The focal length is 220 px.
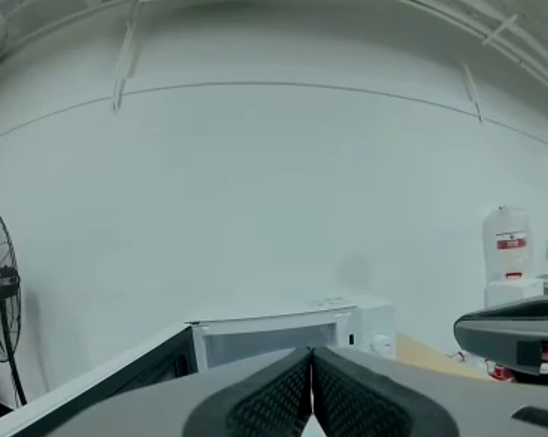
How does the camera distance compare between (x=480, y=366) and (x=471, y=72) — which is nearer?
(x=480, y=366)

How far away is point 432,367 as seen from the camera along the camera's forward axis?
467 mm

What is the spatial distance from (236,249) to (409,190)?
39.25 inches

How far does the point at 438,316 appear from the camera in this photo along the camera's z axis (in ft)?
3.342

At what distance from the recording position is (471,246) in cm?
110.9

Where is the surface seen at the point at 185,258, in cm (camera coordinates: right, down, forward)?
(-40.7, 18.0, 100.9)

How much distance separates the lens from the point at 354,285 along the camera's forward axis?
102.9cm

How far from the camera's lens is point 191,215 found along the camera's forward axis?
104.5 cm

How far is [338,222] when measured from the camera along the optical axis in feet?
3.540

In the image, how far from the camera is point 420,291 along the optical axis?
104.0 cm

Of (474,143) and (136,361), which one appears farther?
(474,143)

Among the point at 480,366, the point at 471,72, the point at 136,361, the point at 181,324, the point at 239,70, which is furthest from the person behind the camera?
the point at 471,72

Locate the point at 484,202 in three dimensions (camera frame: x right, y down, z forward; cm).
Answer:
(145.0, -14.9, 117.6)

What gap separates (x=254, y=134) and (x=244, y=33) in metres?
0.798

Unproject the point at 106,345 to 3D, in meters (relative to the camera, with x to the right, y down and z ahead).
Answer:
(-0.853, 0.603, 0.908)

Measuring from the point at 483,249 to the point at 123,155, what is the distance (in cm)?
222.7

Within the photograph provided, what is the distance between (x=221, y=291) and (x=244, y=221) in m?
0.338

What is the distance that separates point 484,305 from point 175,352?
5.739 ft

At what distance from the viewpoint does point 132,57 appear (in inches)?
47.14

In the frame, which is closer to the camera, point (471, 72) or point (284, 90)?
point (284, 90)

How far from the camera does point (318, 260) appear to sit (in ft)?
3.417

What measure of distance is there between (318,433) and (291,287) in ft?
2.294

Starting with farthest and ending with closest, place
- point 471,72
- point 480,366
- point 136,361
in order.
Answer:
1. point 471,72
2. point 480,366
3. point 136,361
